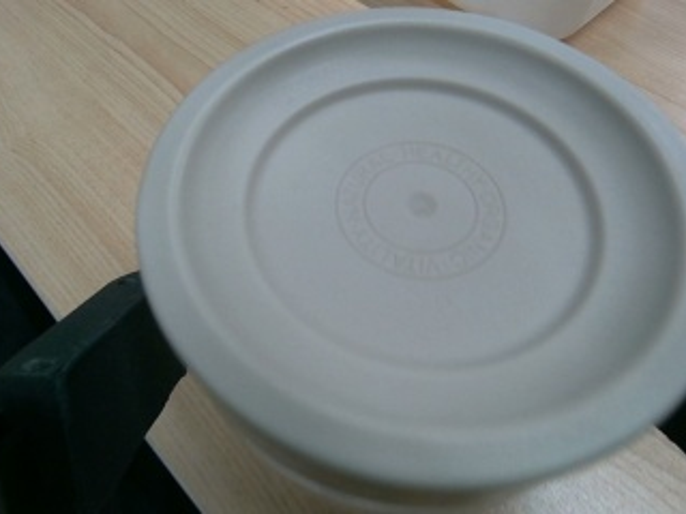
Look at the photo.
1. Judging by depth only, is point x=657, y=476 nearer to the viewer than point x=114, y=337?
No.
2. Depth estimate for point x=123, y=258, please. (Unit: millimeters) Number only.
159
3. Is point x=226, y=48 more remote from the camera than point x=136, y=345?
Yes.
